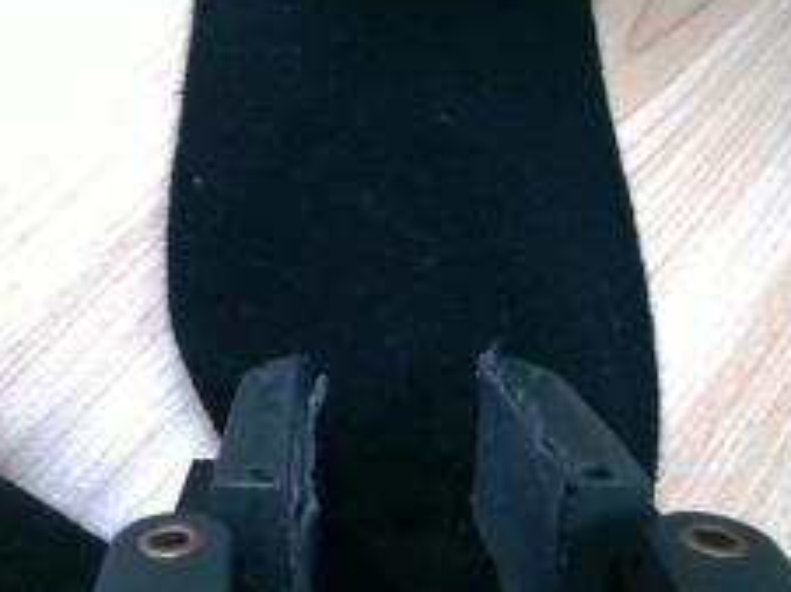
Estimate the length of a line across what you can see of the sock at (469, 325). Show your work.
True size ≈ 7.0 cm
Edges: (173, 325), (649, 325)
Apparent size = 649 − 173 = 476 px
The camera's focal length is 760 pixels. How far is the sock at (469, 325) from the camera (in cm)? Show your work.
Depth = focal length × true size / apparent size = 760 × 7.0 / 476 = 11.2 cm
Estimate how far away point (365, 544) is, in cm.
9.2
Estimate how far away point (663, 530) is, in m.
0.068
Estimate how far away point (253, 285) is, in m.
0.110
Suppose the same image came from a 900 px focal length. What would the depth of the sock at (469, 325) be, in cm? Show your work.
Depth = focal length × true size / apparent size = 900 × 7.0 / 476 = 13.2 cm
